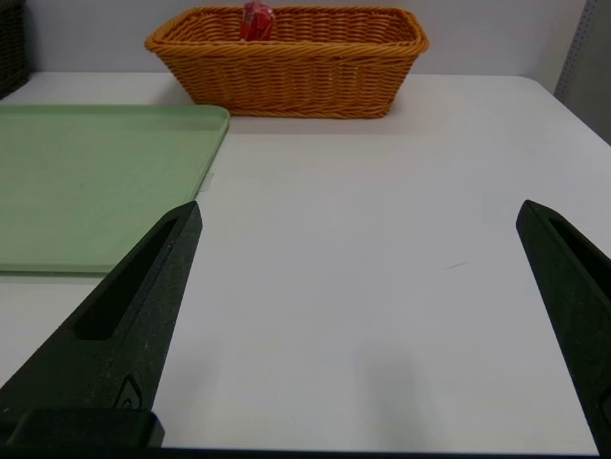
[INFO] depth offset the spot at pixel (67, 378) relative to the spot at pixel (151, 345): -20 mm
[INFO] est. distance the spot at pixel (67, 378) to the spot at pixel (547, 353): 236 mm
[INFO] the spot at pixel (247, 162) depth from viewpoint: 395 mm
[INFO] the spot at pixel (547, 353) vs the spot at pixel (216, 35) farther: the spot at pixel (216, 35)
